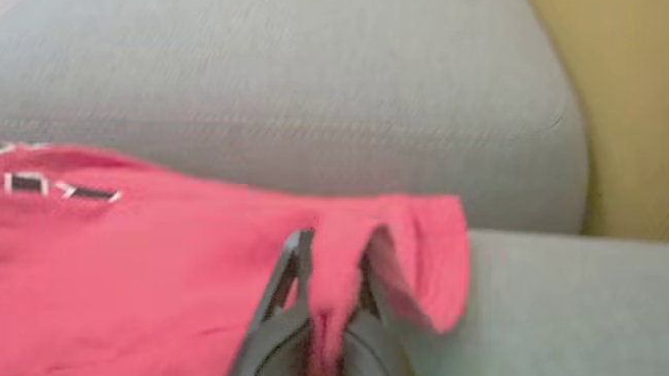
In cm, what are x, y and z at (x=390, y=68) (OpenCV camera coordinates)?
(4.1, -8.7, 37.2)

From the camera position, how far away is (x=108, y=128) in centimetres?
34.8

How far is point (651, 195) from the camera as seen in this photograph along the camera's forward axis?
0.340 meters

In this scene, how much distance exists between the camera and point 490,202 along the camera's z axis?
0.345m

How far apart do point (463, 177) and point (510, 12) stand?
0.216 m

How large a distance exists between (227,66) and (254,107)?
0.048m

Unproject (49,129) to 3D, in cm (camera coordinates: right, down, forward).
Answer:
(-20.3, -4.1, 35.3)

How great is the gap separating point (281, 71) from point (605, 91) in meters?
0.244

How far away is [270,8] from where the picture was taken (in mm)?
423

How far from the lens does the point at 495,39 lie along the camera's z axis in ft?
1.377

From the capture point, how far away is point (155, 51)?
0.384 metres

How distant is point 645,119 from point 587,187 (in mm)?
75

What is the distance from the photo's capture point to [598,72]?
0.401 metres

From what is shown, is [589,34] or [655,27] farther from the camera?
[589,34]

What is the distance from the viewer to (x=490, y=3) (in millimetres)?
472

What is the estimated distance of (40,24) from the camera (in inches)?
16.75

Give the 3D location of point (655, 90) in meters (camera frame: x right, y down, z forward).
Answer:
(0.205, -0.062, 0.330)

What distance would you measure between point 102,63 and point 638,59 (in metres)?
0.384

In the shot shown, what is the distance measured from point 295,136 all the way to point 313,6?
15.0cm
